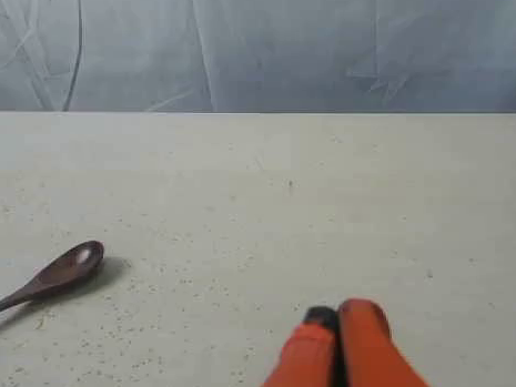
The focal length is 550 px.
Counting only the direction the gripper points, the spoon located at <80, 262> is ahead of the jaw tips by 272 millimeters.
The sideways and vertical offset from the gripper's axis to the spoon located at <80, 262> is 188 millimeters to the left and 114 millimeters down.
